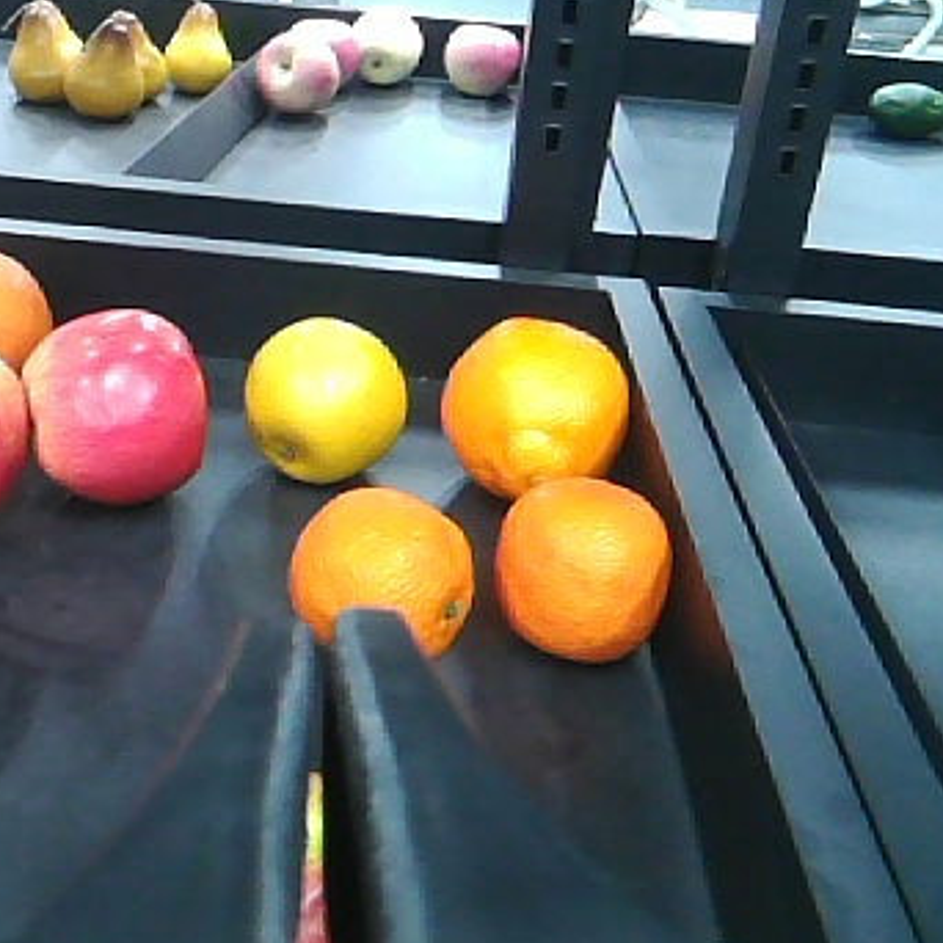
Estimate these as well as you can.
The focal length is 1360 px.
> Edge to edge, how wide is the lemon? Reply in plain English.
From the image, the width of the lemon is estimated at 81mm.
